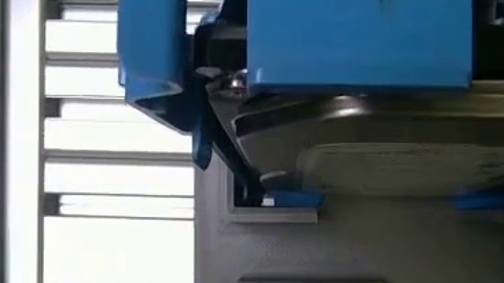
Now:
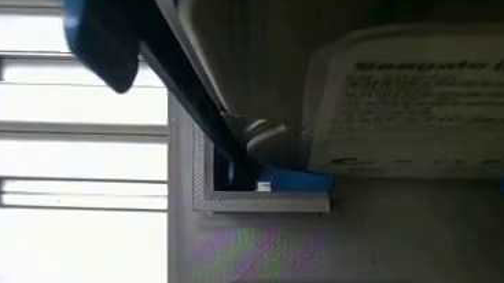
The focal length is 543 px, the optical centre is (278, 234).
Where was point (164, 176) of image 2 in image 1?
[191, 192]
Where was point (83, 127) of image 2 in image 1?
[127, 154]
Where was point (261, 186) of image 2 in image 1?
[267, 201]
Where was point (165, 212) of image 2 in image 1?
[192, 220]
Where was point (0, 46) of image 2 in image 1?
[63, 91]
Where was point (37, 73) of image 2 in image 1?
[91, 112]
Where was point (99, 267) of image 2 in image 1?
[140, 263]
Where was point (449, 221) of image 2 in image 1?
[411, 227]
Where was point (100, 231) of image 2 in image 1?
[141, 235]
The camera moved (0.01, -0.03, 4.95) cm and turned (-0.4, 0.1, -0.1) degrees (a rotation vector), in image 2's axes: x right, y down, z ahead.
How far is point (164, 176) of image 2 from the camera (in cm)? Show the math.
Match in image 1: (191, 192)
Lens distortion: small
Corrected for the turn = (191, 192) rotated by (0.4, -0.1, 0.1) degrees = (190, 188)
Shift in x = 190 - 164 = 26 px
Pixels from centre = 190 - 278 = -88 px
Depth = (focal length * move right - pixels from centre * move ahead) / shift = (543 * 0.01 - (-88) * 4.95) / 26 = (5.43 - (-435.6)) / 26 = 441.03 / 26 = 17.0 cm
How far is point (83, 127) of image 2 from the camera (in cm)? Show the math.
Match in image 1: (127, 154)
Lens distortion: small
Corrected for the turn = (127, 154) rotated by (0.4, -0.1, 0.1) degrees = (126, 150)
Shift in x = 126 - 83 = 43 px
Pixels from centre = 126 - 278 = -152 px
Depth = (focal length * move right - pixels from centre * move ahead) / shift = (543 * 0.01 - (-152) * 4.95) / 43 = (5.43 - (-752.4)) / 43 = 757.83 / 43 = 17.6 cm
